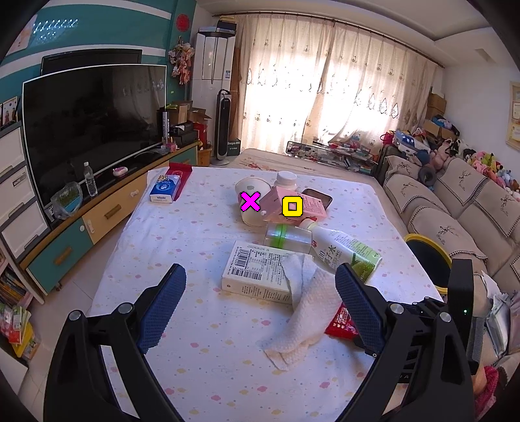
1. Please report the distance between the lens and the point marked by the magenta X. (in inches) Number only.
13.9
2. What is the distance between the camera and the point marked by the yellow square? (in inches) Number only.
12.3
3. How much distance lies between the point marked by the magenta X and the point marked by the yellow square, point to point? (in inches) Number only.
3.1
